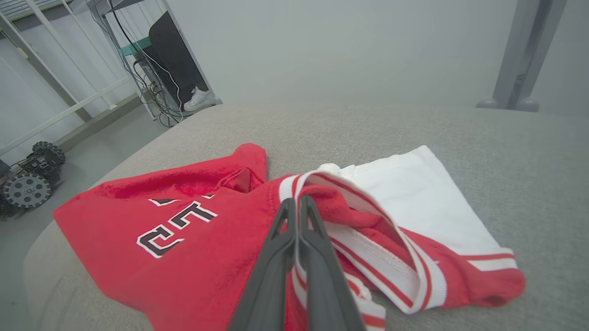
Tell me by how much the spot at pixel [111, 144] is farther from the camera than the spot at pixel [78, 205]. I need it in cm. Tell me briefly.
141.8 cm, approximately.
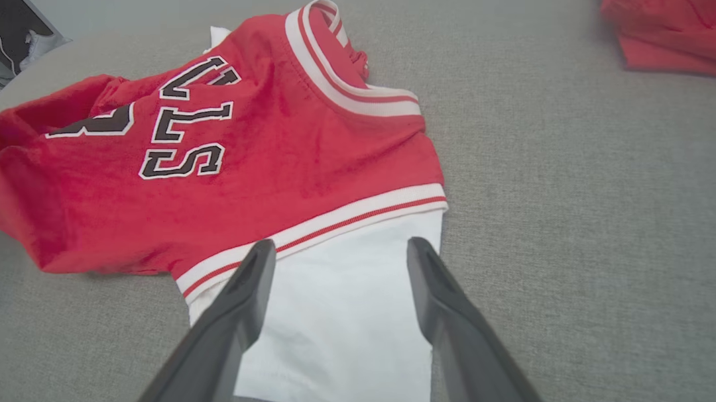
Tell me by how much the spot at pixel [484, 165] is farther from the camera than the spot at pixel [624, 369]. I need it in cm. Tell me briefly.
6.1 cm, approximately.
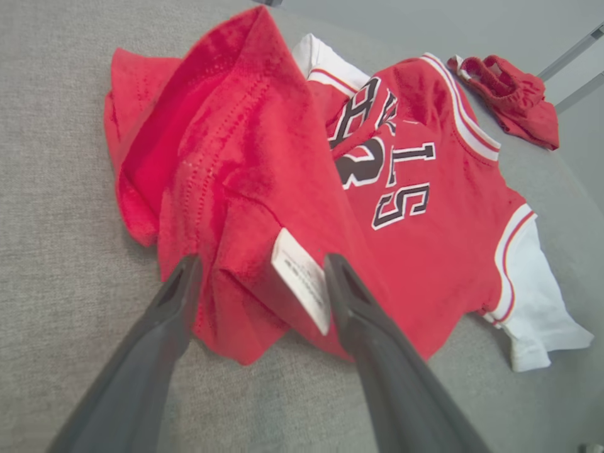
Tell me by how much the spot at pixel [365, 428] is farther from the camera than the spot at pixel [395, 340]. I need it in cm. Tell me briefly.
8.1 cm, approximately.
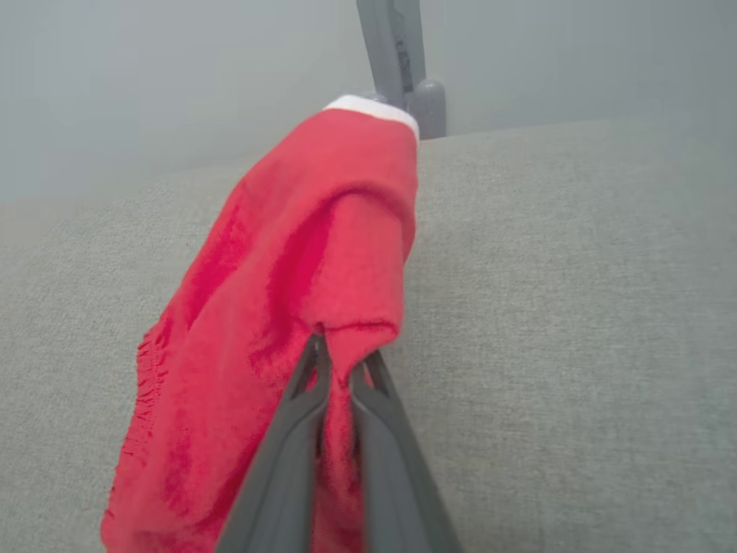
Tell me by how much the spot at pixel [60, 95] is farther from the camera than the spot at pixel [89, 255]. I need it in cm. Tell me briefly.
28.6 cm, approximately.
